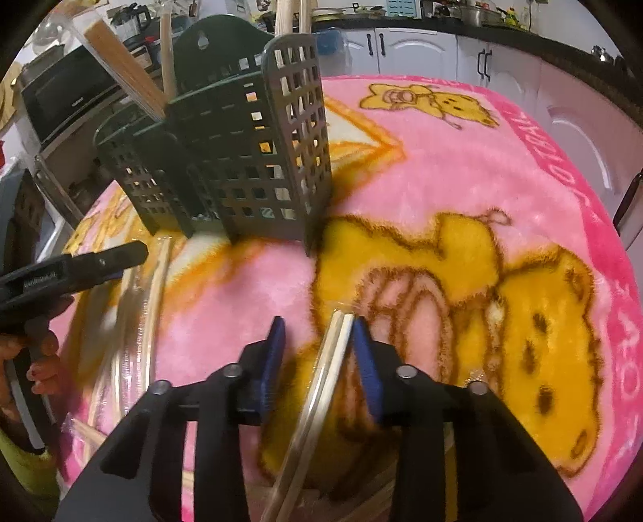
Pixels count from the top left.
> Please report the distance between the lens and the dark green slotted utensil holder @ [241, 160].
11.4 cm.
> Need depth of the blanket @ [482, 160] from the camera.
18.1 cm.
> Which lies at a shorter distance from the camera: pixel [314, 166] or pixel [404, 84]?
Pixel [314, 166].
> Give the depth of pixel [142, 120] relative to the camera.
11.0 cm.
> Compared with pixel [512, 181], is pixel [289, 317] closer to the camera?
Yes.
